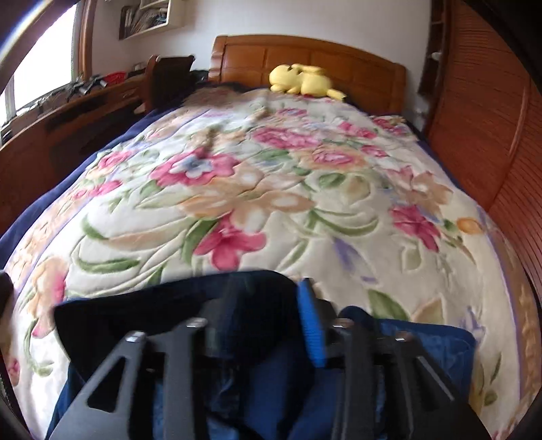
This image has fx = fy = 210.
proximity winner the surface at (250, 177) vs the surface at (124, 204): The surface at (124, 204)
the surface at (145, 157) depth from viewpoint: 0.348 m
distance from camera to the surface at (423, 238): 0.242 m
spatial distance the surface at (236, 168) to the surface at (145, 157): 0.201 m
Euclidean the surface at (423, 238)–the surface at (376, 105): 1.203 m
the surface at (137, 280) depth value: 0.165 m
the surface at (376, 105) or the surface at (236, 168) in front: The surface at (236, 168)
